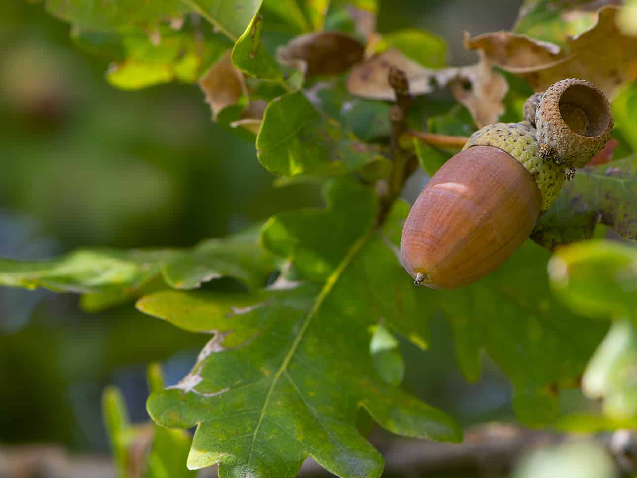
How long is the acorn near x=502, y=186 please (mm)? -> 41 millimeters.
What's the grasp width for the acorn near x=502, y=186 (mm)? -> 16 millimeters.
How far into the scene is the curled dry leaf near x=575, y=57, counting from the camera (mm)? -> 202 millimeters.
What's the distance from my viewpoint to the acorn near x=502, y=186 (mm)? -> 178 millimeters.
